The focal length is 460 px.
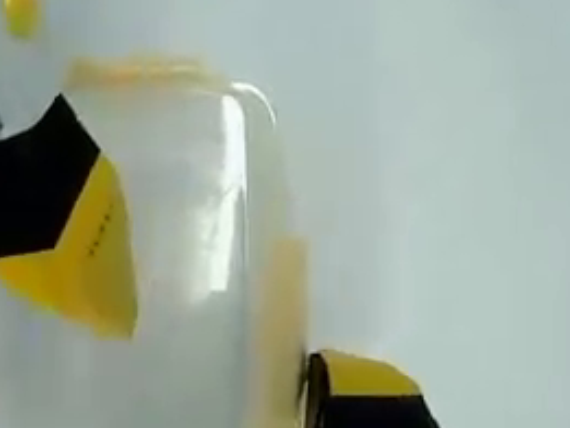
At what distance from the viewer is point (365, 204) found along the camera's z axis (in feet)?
0.696

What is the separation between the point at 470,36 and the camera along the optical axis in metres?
0.242

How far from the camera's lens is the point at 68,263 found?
7.4cm

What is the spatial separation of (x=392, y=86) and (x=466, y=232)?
0.267 feet

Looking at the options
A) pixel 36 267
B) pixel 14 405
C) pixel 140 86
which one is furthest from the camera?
pixel 140 86

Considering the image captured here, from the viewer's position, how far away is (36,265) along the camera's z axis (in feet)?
0.239

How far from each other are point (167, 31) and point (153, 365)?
0.165 metres

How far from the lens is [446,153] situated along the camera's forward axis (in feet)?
0.730

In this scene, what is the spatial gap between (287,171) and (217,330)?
0.252 feet

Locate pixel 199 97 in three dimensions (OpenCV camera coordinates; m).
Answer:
(-0.040, -0.056, 0.214)

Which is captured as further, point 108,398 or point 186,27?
point 186,27

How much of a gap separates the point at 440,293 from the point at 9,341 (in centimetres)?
19.7

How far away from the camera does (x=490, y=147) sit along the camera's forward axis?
227 mm

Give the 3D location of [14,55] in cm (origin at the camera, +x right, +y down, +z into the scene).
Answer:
(-3.5, -2.1, 5.1)

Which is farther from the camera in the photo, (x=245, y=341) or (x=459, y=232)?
(x=459, y=232)

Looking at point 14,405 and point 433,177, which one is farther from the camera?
point 433,177

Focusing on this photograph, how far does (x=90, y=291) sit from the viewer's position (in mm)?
82

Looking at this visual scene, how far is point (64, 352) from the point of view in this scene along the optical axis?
0.593 feet

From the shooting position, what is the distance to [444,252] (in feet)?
0.695

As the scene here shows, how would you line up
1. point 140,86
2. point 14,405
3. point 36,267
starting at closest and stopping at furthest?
point 36,267 < point 14,405 < point 140,86

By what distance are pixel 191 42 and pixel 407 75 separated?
0.115m

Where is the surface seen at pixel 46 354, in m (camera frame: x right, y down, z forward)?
(-0.100, 0.067, 0.179)

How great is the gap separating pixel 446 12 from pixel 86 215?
243 mm
